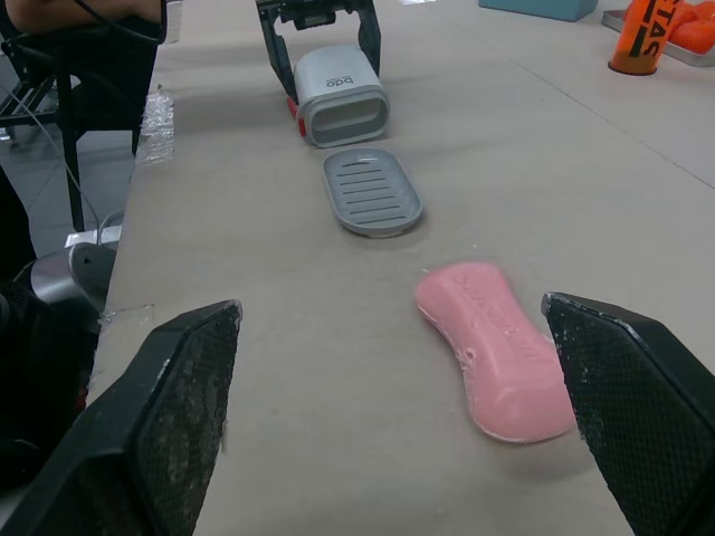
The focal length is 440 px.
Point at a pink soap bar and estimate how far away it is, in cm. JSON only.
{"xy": [520, 404], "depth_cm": 16.2}
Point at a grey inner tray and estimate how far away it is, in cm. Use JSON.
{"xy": [375, 201], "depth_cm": 28.4}
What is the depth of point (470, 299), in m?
0.20
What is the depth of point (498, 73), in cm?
45.1
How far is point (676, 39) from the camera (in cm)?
48.1
